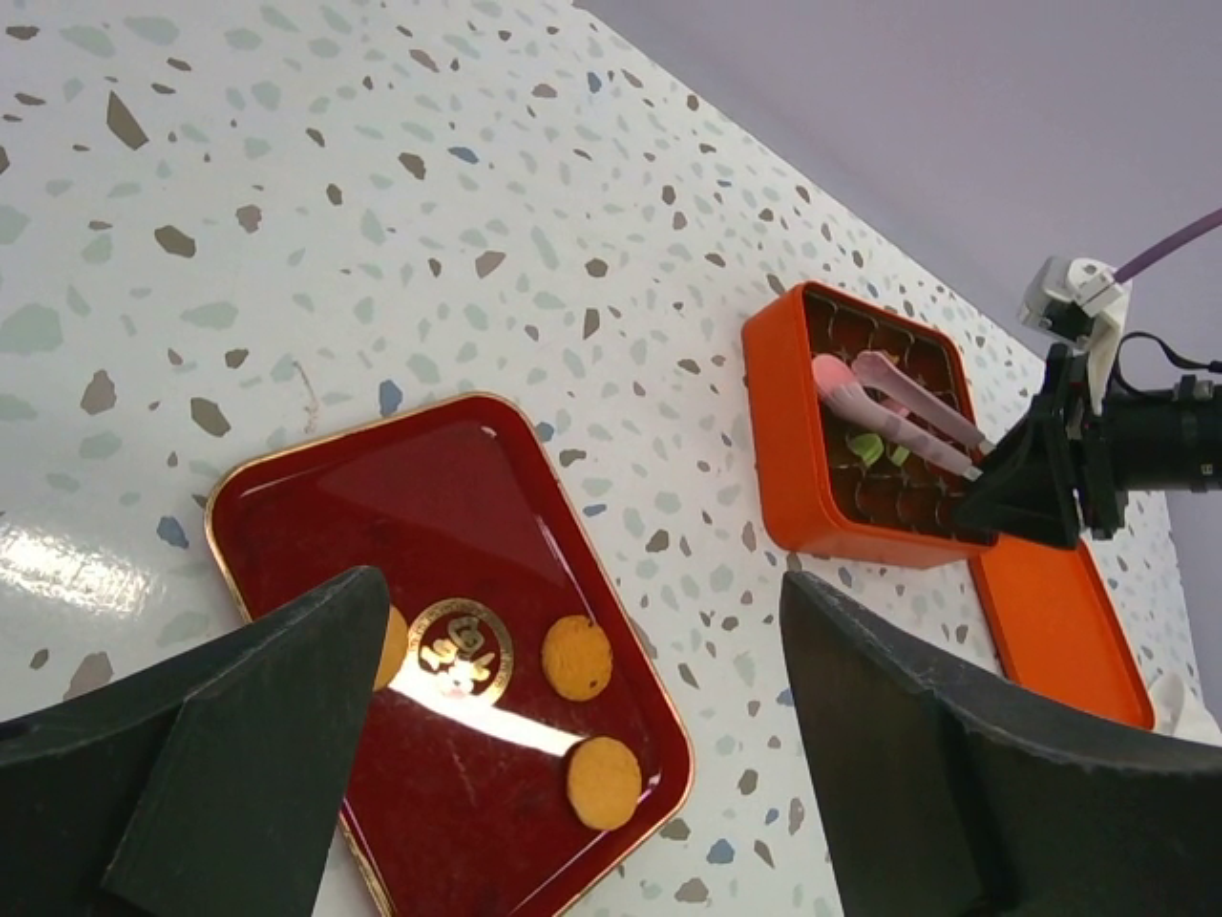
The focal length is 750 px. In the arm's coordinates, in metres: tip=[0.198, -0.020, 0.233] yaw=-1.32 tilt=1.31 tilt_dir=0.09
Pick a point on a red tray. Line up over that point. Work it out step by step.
Red tray: pixel (443, 495)
Going straight down, the gripper lands at: (338, 701)
Error right in the picture ≈ 0.038 m
Error up in the picture ≈ 0.105 m
Picture right, in the arm's axes = (cos(yaw), sin(yaw)) = (cos(-1.32), sin(-1.32)) = (0.248, -0.969)
Picture up, in the arm's axes = (-sin(yaw), cos(yaw)) = (0.969, 0.248)
Move = error right × picture right + error up × picture up = 0.038 × (0.248, -0.969) + 0.105 × (0.969, 0.248) = (0.111, -0.011) m
Goal = tip + move = (0.198, -0.020) + (0.111, -0.011) = (0.309, -0.031) m
Distance to move = √(0.111² + (-0.011)²) = 0.112 m
Lined up before the move (within 0.02 m)? 0.112 ≥ 0.02, so no
